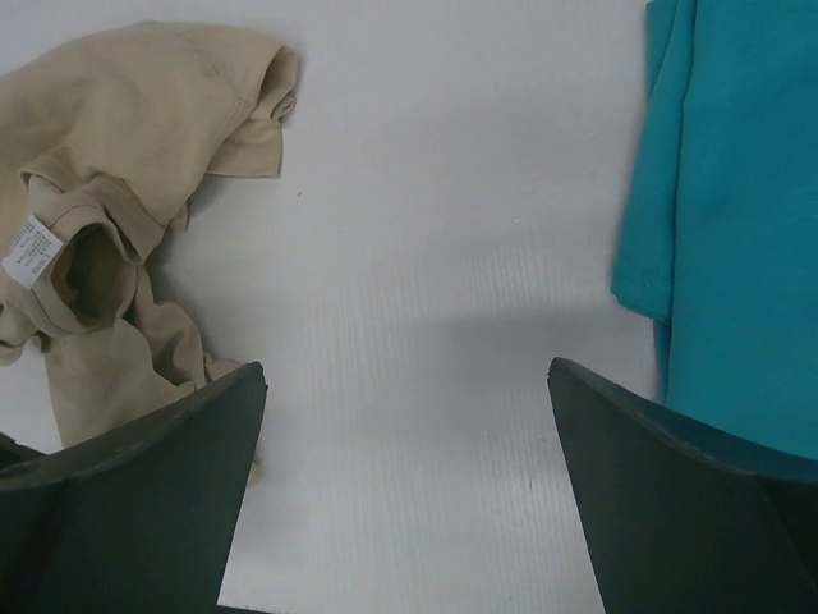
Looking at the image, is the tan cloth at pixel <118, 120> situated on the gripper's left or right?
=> Looks like left.
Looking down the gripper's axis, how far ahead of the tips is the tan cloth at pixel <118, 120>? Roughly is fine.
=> I'd say 180 mm.
